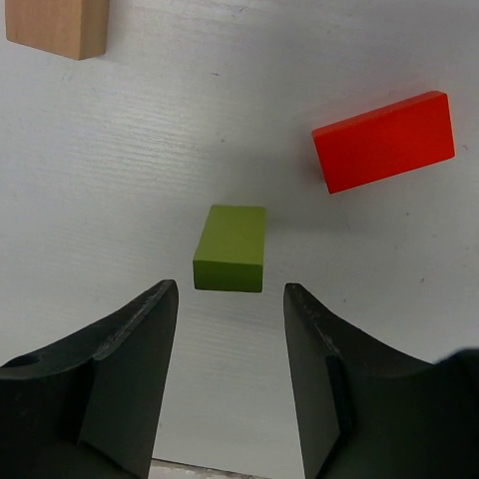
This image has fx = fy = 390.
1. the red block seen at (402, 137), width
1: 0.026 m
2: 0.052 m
1
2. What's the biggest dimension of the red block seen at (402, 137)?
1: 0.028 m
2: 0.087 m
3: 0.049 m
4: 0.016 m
3
